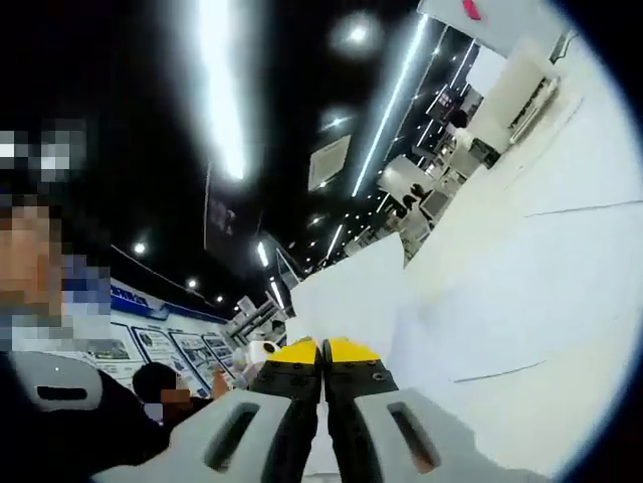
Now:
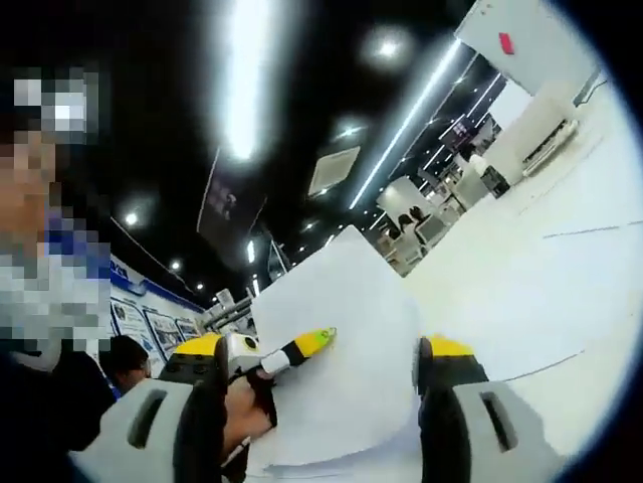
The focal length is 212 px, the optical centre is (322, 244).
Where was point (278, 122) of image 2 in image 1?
[264, 126]
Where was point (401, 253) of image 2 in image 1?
[411, 231]
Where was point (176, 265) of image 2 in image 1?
[192, 283]
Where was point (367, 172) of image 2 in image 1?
[362, 158]
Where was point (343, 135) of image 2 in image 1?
[331, 126]
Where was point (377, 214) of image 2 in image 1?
[380, 197]
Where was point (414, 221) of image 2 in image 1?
[417, 199]
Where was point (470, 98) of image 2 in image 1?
[450, 67]
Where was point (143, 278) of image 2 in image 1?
[163, 302]
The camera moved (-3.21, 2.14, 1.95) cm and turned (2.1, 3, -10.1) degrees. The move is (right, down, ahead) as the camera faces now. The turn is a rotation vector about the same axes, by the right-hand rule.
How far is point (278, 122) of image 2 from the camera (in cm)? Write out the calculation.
Match in image 1: (264, 126)
Lens distortion: too large to triangulate
Estimated depth ≈ 223.4 cm
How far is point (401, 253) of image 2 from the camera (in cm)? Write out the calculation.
Match in image 1: (411, 231)
Lens distortion: small
Corrected for the turn = (411, 231) rotated by (-2.1, -3, 10.1) degrees = (398, 253)
Parallax in x = 398 − 401 = -3 px, too small to triangulate
Estimated depth ≈ 389.7 cm
